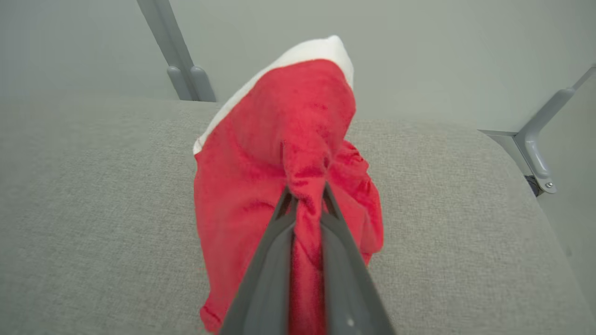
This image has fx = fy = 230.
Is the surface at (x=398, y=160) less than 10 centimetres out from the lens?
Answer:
No
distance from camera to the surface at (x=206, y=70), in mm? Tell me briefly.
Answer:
The estimated depth of the surface at (x=206, y=70) from the camera is 599 millimetres.
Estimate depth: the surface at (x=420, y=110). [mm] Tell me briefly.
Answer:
Measured from the camera, the surface at (x=420, y=110) is 627 millimetres away.
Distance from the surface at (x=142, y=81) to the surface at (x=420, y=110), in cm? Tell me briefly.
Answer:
From the surface at (x=420, y=110) to the surface at (x=142, y=81) it is 78.1 centimetres.
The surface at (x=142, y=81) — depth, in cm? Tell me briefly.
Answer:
The surface at (x=142, y=81) appears at a camera distance of 63.8 centimetres.
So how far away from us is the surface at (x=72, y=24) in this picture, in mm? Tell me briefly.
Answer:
The surface at (x=72, y=24) lies at roughly 525 millimetres from the camera.
